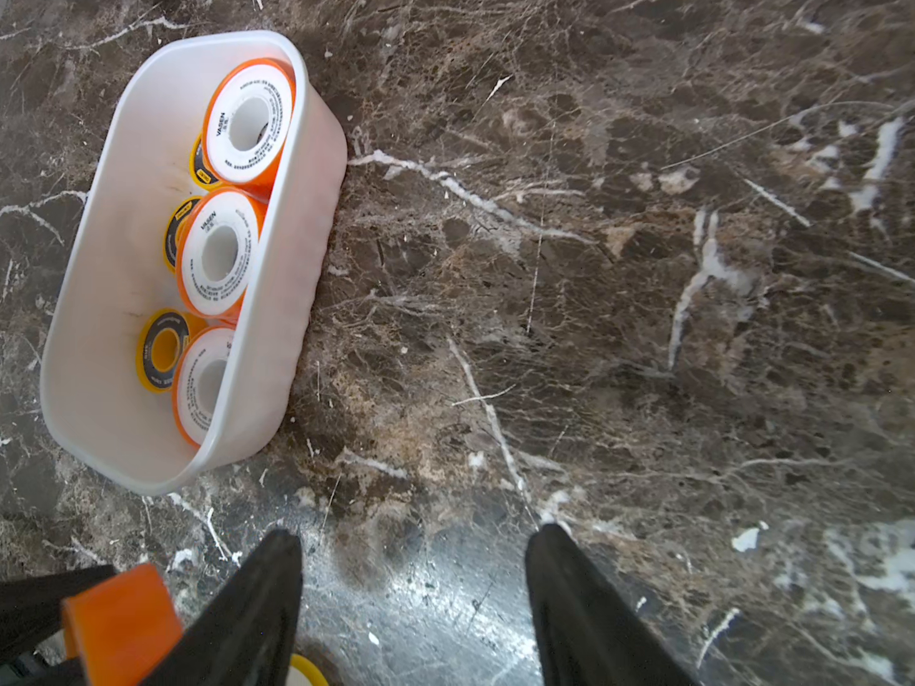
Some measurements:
In the frame, is the sealing tape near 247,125 to the right or to the left of the white storage box near 109,418? -> Right.
From what you can see on screen, is the white storage box near 109,418 up or down from the sealing tape? -> Down.
